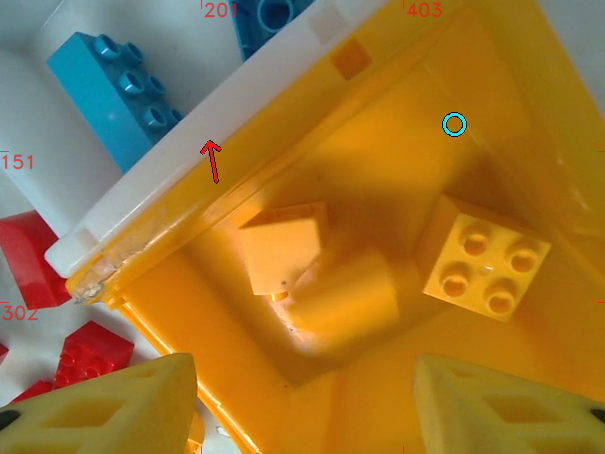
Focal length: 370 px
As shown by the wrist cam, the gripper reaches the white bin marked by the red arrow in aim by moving up.
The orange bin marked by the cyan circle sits 11.3 cm from the gripper's fingertips.
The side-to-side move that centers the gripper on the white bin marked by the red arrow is 2.4 cm to the left.
